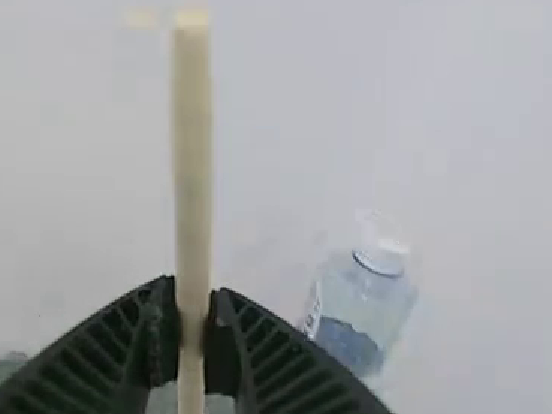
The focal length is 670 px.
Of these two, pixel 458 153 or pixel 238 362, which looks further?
pixel 458 153

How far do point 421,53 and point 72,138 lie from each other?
276 mm

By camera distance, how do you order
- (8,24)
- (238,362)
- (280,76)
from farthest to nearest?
(280,76) > (8,24) > (238,362)

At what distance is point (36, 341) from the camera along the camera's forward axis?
1.836ft

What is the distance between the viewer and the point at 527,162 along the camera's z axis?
54.2cm

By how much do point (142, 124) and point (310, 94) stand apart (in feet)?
0.451

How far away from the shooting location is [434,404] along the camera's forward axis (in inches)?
23.78

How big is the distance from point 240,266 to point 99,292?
12.5 cm

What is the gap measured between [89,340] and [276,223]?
0.494 metres

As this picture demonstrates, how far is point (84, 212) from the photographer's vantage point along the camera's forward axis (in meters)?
0.518

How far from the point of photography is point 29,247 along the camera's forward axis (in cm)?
51.1

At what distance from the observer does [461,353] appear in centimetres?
58.3

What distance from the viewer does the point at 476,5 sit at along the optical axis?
0.508m

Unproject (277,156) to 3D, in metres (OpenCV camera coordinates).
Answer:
(0.001, -0.042, 0.562)

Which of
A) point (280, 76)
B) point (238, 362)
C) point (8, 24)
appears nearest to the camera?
point (238, 362)

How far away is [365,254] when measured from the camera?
1.399ft

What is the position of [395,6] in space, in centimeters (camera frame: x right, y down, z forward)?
(9.2, -15.4, 51.6)

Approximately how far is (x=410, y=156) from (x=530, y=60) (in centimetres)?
12.0

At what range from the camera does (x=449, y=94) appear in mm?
550

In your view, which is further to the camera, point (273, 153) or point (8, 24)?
point (273, 153)

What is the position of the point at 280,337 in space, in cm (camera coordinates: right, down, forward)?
(0.1, 2.2, 11.4)

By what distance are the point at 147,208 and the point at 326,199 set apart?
166mm
